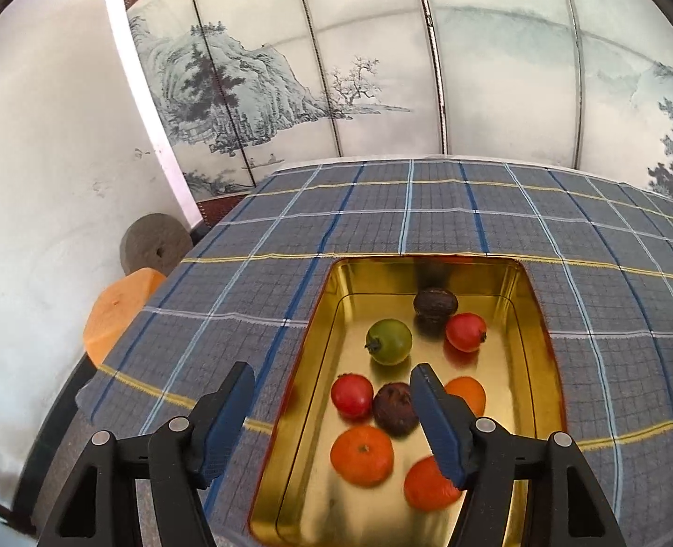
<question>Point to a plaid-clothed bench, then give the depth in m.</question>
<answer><423, 218>, 0.38 metres</answer>
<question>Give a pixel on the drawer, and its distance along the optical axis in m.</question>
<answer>I can't see the drawer here.</answer>
